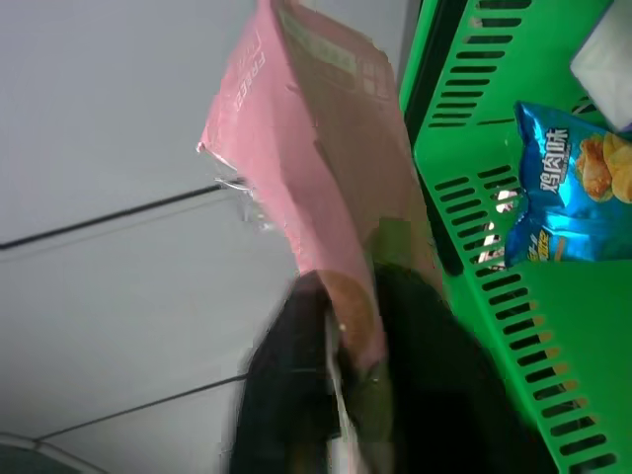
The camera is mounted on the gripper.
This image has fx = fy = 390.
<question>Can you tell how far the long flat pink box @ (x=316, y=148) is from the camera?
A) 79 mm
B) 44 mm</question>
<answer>A</answer>
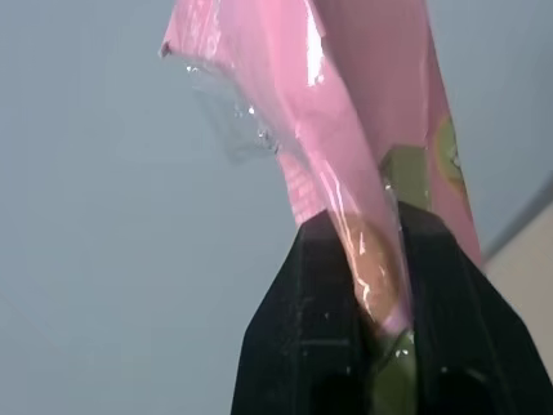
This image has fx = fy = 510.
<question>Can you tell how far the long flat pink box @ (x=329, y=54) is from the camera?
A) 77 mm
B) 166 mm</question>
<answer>A</answer>
